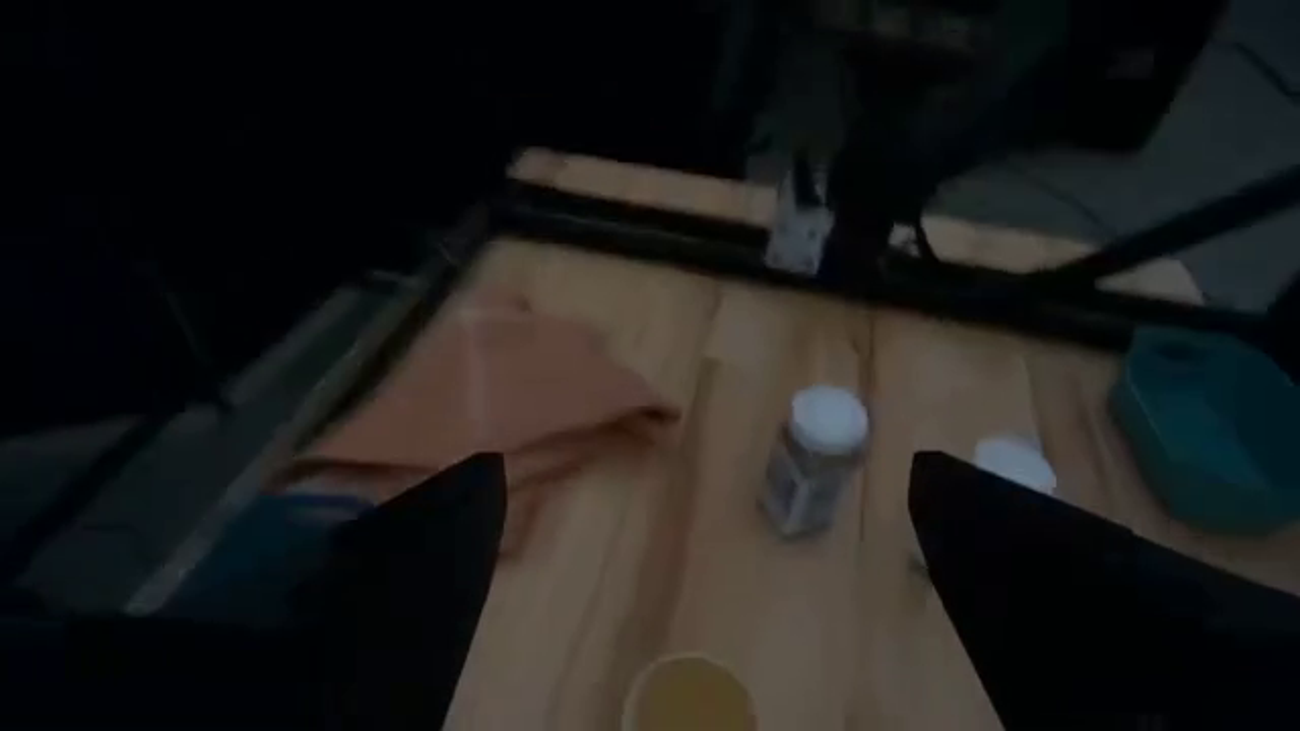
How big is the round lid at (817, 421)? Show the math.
True size ~ 4.4 cm
Endpoints: (791, 421), (866, 421)
Size in pixels = 866 - 791 = 75 px
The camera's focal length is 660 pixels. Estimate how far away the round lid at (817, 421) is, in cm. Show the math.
Distance from the camera = focal length * true size / size in pixels = 660 * 4.4 / 75 = 38.7 cm
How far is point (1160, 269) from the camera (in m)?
0.694
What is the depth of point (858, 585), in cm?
42.7
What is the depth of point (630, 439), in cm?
50.0
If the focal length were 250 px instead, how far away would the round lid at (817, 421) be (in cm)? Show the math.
Distance from the camera = focal length * true size / size in pixels = 250 * 4.4 / 75 = 14.7 cm
